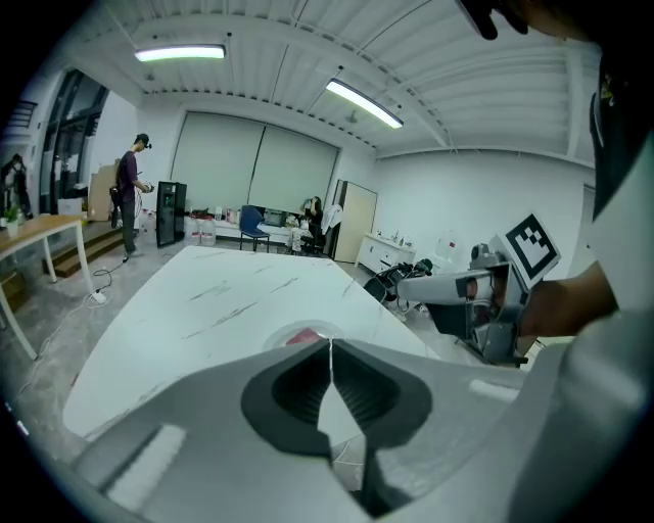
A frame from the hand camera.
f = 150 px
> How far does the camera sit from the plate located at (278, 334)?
0.29 m
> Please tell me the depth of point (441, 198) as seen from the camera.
2.25 m
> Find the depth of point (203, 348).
0.21 m
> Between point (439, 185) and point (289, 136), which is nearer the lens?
point (439, 185)
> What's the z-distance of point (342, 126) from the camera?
2.77 m
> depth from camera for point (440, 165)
2.20 m
